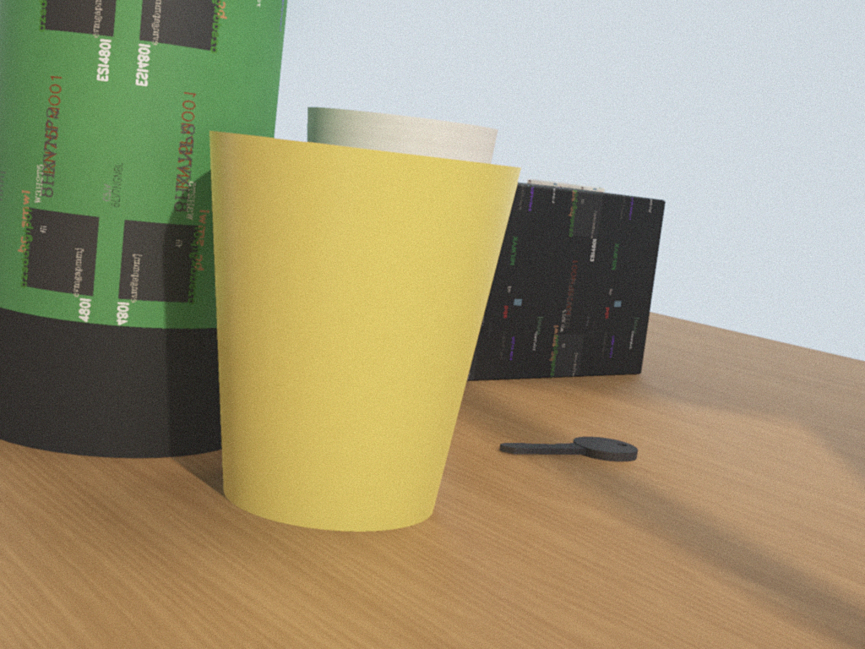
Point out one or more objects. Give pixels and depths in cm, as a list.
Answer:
- cup [346,323]: 29.9 cm

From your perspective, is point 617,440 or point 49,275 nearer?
point 49,275

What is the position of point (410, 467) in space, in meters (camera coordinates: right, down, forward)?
(-0.006, 0.038, 0.318)

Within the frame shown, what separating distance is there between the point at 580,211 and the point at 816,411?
15.0 centimetres

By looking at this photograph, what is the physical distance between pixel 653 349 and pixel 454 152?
1.179 ft

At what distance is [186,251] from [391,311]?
86 millimetres

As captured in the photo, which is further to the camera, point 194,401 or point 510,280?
point 510,280

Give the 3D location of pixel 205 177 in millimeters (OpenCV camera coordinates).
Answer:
(-67, -44, 356)

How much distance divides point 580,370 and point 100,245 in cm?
30.8

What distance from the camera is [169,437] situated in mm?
364

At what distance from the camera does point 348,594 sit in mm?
270

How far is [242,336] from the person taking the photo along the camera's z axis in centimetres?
31.1

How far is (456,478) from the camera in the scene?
0.380 m

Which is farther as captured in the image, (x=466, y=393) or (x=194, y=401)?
(x=466, y=393)

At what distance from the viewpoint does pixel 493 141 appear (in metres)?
0.425

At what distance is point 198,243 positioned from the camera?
1.175 feet

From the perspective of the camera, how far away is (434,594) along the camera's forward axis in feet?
0.907

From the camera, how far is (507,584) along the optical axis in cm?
28.9
